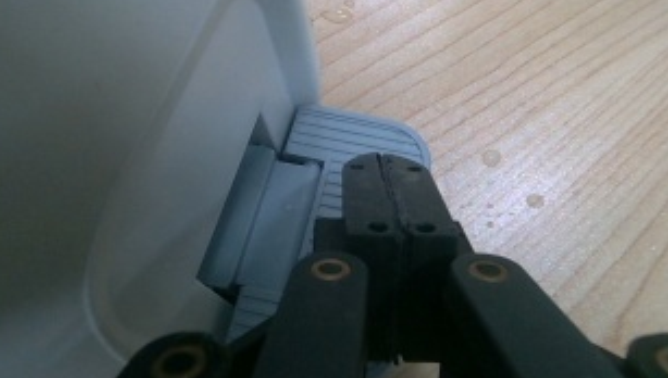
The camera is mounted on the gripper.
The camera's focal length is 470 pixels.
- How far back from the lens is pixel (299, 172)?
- 10.6 centimetres.
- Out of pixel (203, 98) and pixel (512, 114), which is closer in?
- Pixel (203, 98).
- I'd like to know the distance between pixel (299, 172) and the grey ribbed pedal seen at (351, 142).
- 1.6 centimetres.
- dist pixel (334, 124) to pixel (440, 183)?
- 3.4 centimetres.
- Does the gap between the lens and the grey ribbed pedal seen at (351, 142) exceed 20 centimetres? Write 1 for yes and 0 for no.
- 0
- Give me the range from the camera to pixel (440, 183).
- 12.8 centimetres.
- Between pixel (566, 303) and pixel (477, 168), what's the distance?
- 4.0 centimetres.
